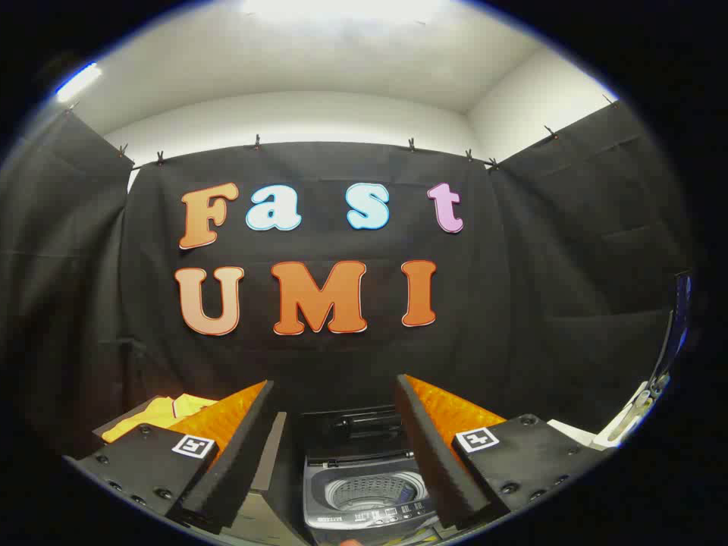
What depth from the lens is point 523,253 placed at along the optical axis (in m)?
1.111

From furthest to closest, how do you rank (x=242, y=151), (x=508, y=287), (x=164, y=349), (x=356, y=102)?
1. (x=356, y=102)
2. (x=508, y=287)
3. (x=242, y=151)
4. (x=164, y=349)

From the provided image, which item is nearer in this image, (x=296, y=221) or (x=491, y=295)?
(x=296, y=221)

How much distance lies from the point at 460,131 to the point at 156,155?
7.681 ft

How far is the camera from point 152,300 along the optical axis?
0.807 m

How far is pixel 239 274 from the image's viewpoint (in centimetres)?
91.3

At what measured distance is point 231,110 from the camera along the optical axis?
3.789 ft

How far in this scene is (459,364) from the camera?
3.530 feet

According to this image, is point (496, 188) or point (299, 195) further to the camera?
point (496, 188)

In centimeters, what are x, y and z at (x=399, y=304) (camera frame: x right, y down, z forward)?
(15.5, 15.5, 104.8)

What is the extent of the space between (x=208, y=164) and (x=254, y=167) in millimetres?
273

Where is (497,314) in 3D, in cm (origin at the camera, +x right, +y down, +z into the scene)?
(72.2, 24.5, 114.6)

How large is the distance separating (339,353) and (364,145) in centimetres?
118.8

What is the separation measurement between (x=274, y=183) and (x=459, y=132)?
162.3 centimetres

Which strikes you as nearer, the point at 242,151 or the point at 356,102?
the point at 242,151

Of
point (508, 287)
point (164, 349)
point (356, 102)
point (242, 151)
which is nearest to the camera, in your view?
point (164, 349)

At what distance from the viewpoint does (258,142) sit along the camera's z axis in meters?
1.085

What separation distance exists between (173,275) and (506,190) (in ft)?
6.033

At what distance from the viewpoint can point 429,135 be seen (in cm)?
149.1

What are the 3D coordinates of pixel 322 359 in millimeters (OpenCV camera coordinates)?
(-164, 410, 947)

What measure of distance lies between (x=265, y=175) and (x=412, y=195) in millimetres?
717

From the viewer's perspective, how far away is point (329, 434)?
535 mm

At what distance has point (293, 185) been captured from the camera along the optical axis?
1027mm
